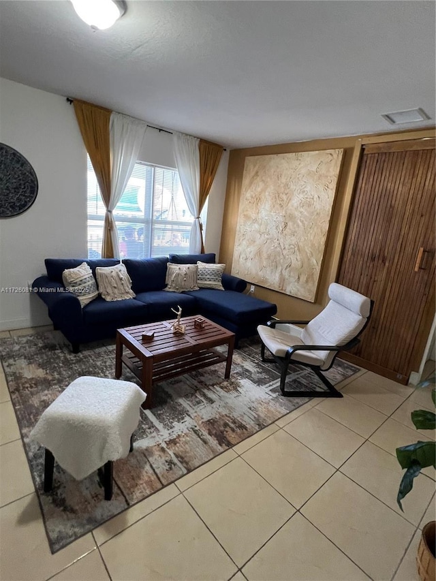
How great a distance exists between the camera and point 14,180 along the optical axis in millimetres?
3014

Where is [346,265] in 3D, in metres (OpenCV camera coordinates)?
(1.50, -0.29, 3.45)

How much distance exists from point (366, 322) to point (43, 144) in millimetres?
3713

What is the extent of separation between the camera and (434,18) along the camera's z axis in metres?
1.44

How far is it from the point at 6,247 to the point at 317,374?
11.4 feet

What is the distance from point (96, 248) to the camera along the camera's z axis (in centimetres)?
381

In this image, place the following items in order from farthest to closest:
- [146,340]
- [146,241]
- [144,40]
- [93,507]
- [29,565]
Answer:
[146,241]
[146,340]
[144,40]
[93,507]
[29,565]

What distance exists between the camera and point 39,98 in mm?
3023

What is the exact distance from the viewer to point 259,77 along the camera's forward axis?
2195 mm

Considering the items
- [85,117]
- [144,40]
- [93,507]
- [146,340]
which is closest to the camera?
[93,507]

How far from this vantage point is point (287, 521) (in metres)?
1.54

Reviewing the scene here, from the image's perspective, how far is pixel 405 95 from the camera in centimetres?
221

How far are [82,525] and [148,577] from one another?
15.6 inches

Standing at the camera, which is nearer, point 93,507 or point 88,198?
point 93,507

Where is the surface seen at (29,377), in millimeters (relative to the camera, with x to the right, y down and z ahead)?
(-1587, 729, 2488)

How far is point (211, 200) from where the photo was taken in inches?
189

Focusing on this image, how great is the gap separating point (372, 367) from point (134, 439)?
2640mm

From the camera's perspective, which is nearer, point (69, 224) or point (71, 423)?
point (71, 423)

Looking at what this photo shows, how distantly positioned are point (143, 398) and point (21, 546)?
79 centimetres

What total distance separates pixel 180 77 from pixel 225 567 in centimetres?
310

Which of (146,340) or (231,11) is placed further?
(146,340)

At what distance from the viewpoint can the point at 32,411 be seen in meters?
2.10

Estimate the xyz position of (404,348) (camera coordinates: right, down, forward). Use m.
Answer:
(1.92, 0.60, 3.05)
